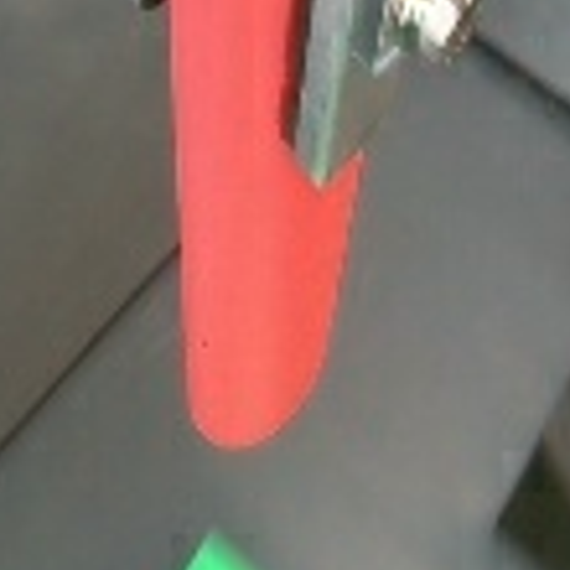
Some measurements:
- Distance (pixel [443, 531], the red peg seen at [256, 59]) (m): 0.33
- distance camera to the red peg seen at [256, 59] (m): 0.14
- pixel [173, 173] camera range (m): 0.48
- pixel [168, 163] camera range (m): 0.48
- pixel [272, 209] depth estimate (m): 0.17
